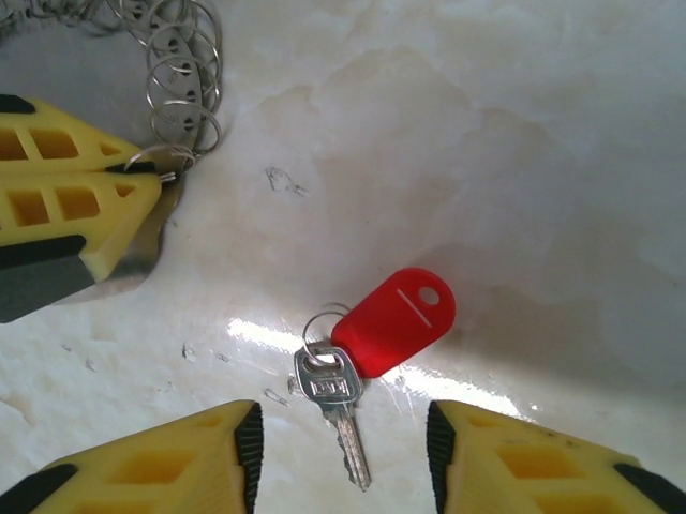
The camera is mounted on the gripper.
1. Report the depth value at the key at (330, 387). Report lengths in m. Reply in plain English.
Looking through the camera, the key at (330, 387) is about 0.141m away.
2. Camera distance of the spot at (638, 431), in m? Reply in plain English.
In camera coordinates, the spot at (638, 431) has a depth of 0.114m.
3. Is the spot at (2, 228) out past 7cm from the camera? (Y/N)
Y
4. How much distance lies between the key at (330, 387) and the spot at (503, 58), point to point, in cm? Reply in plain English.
The distance separating the key at (330, 387) and the spot at (503, 58) is roughly 11.1cm.
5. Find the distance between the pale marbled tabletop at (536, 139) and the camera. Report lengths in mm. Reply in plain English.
The camera sees the pale marbled tabletop at (536, 139) at a depth of 112mm.
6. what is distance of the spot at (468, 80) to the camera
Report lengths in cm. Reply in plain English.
The range from the camera to the spot at (468, 80) is 11.6cm.
